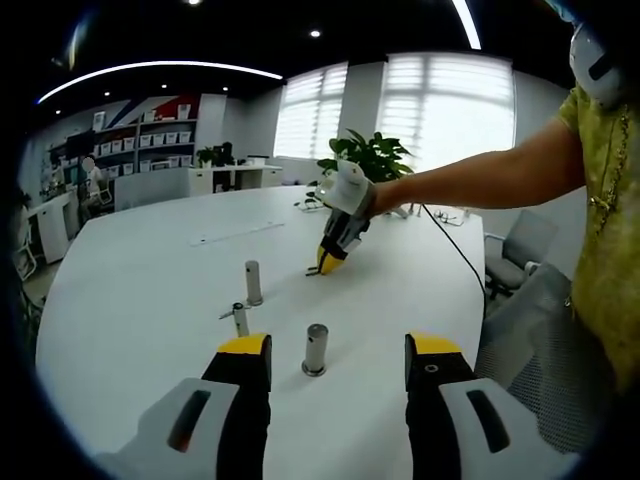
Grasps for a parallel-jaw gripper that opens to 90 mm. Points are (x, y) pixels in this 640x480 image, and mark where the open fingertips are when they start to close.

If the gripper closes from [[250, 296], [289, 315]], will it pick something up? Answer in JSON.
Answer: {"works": false, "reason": "misses"}

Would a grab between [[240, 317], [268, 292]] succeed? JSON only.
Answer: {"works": false, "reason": "misses"}

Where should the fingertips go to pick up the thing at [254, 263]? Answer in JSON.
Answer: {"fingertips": [[240, 283], [267, 281]]}

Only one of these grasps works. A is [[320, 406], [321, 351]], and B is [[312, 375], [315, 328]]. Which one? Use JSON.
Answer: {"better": "B", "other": "finger_hits_object"}

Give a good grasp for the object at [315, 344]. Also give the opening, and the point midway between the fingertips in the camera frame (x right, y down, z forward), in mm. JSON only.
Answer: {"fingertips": [[287, 350], [342, 348]], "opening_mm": 55, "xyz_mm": [-19, 107, 191]}

